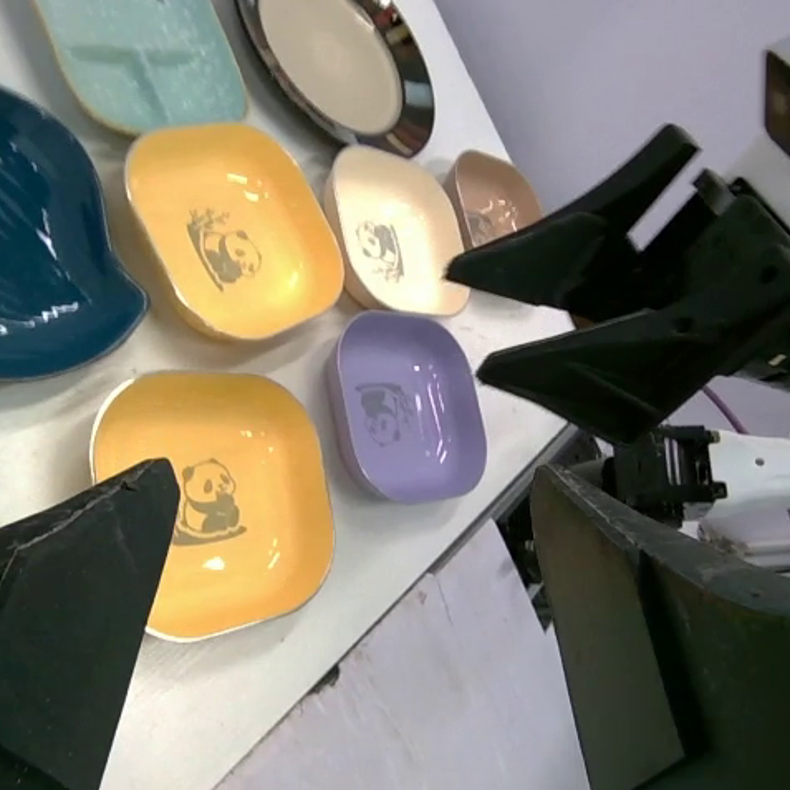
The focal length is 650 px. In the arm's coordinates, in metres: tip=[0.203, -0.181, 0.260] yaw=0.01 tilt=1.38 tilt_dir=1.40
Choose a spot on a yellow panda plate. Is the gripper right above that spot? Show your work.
Yellow panda plate: pixel (250, 550)
Going straight down, the gripper lands at: (31, 588)
Gap right in the picture: about 0.119 m
Gap up in the picture: about 0.035 m
Picture right, in the arm's axes = (cos(yaw), sin(yaw)) = (cos(0.01), sin(0.01)) = (1.000, 0.010)
Picture up, in the arm's axes = (-sin(yaw), cos(yaw)) = (-0.010, 1.000)
Move = gap right * picture right + gap up * picture up = 0.119 * (1.000, 0.010) + 0.035 * (-0.010, 1.000) = (0.119, 0.036) m
Goal = tip + move = (0.203, -0.181) + (0.119, 0.036) = (0.322, -0.145) m
Distance to move = sqrt(0.119^2 + 0.036^2) = 0.124 m
Lined up (within 0.02 m)? 0.124 >= 0.02, so no
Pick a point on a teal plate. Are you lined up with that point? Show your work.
Teal plate: pixel (148, 65)
Going straight down, the gripper lands at: (31, 588)
Gap right in the picture: about -0.004 m
Gap up in the picture: about 0.336 m
Picture right, in the arm's axes = (cos(yaw), sin(yaw)) = (cos(0.01), sin(0.01)) = (1.000, 0.010)
Picture up, in the arm's axes = (-sin(yaw), cos(yaw)) = (-0.010, 1.000)
Move = gap right * picture right + gap up * picture up = -0.004 * (1.000, 0.010) + 0.336 * (-0.010, 1.000) = (-0.007, 0.336) m
Goal = tip + move = (0.203, -0.181) + (-0.007, 0.336) = (0.196, 0.155) m
Distance to move = sqrt((-0.007)^2 + 0.336^2) = 0.336 m
Lined up (within 0.02 m)? 0.336 >= 0.02, so no
